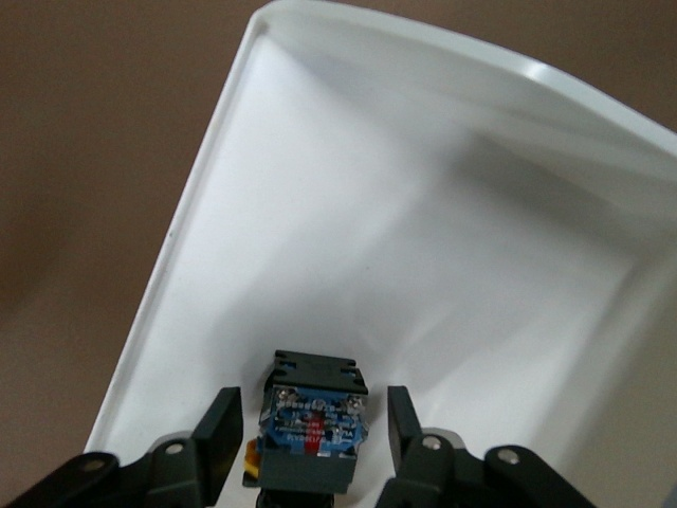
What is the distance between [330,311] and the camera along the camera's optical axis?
0.535 feet

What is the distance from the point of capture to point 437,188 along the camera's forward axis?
0.159 m

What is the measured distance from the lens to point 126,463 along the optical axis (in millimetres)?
163

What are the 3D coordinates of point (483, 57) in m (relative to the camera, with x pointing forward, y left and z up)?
(0.099, -0.035, 0.048)

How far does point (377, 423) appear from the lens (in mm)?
175

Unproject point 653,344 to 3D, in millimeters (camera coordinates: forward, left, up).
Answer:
(164, -126, -36)

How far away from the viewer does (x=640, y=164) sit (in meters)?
0.120

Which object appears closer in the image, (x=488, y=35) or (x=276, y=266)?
(x=276, y=266)

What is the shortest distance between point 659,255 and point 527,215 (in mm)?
59

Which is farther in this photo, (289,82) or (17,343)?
(17,343)

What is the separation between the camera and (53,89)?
320 millimetres

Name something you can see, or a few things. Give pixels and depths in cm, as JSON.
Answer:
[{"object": "button", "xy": [312, 423], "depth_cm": 13.9}, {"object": "shallow white tray", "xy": [349, 212], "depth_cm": 15.6}]

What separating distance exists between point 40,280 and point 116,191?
0.103 m

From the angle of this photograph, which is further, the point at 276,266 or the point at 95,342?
the point at 95,342

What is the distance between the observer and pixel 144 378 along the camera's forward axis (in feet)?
0.508

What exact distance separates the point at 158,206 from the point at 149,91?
0.093 metres

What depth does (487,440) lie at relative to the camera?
0.588ft

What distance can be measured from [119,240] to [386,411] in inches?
11.22
